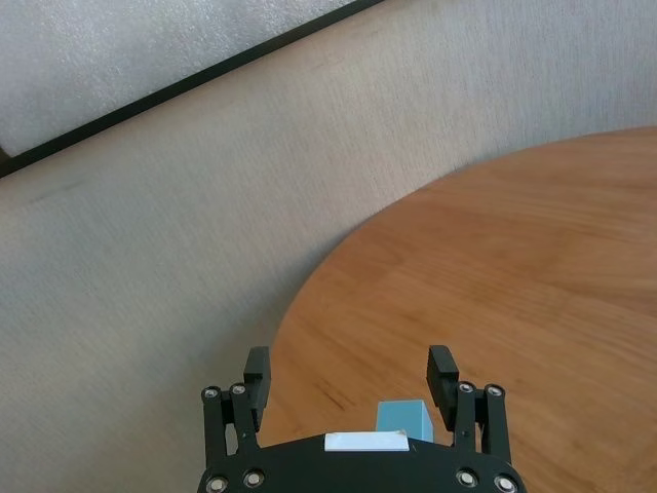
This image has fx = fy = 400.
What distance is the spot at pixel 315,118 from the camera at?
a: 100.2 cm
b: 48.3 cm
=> b
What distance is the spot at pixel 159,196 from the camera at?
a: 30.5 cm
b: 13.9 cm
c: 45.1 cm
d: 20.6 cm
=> c
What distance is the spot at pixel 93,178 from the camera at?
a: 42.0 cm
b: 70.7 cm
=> a
